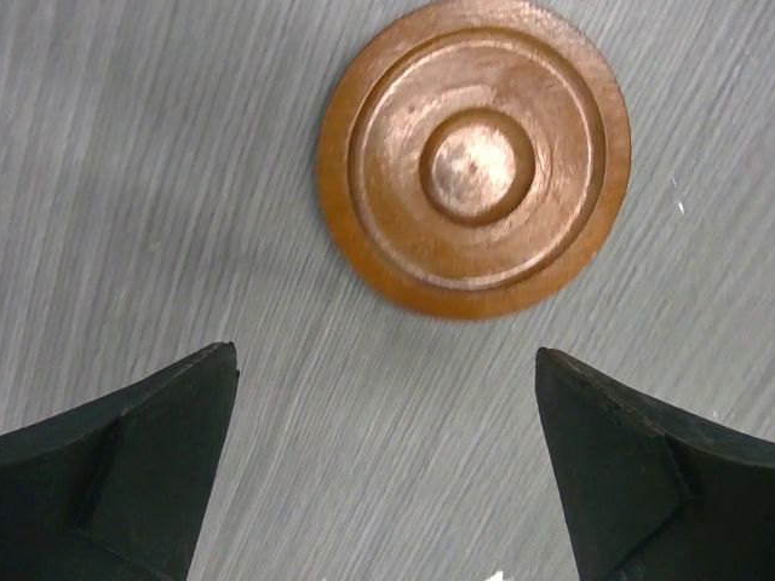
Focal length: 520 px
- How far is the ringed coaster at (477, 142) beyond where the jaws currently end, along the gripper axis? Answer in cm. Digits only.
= 7.1
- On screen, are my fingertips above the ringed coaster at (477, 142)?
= no
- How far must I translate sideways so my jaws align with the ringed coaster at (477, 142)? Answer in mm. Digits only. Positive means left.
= -31
